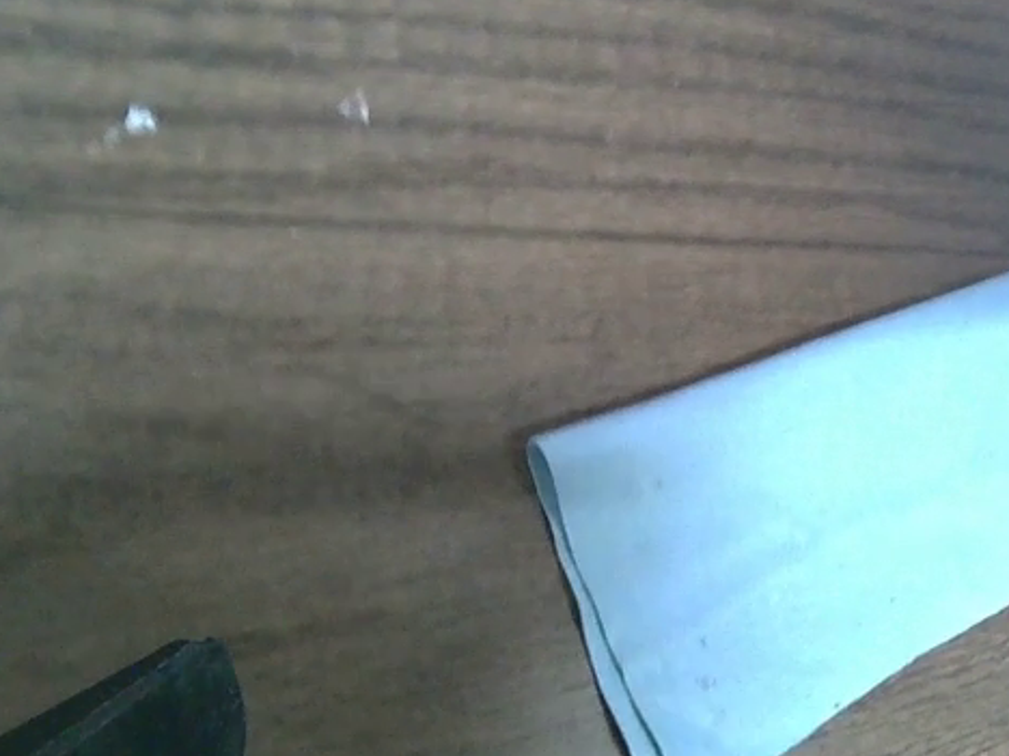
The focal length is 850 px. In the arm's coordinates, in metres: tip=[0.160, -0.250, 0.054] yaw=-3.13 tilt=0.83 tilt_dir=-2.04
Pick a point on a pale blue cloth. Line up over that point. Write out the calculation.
Pale blue cloth: pixel (779, 528)
Spot straight below the gripper: (496, 668)
Gap right in the picture ≈ 0.055 m
Gap up in the picture ≈ 0.025 m
Picture right, in the arm's axes = (cos(yaw), sin(yaw)) = (cos(-3.13), sin(-3.13)) = (-1.000, -0.012)
Picture up, in the arm's axes = (-sin(yaw), cos(yaw)) = (0.012, -1.000)
Move = gap right · picture right + gap up · picture up = 0.055 · (-1.000, -0.012) + 0.025 · (0.012, -1.000) = (-0.055, -0.026) m
New position = tip + move = (0.160, -0.250) + (-0.055, -0.026) = (0.105, -0.276) m
Length of the move = √((-0.055)² + (-0.026)²) = 0.061 m
Lined up before the move (within 0.02 m)? 0.061 ≥ 0.02, so no
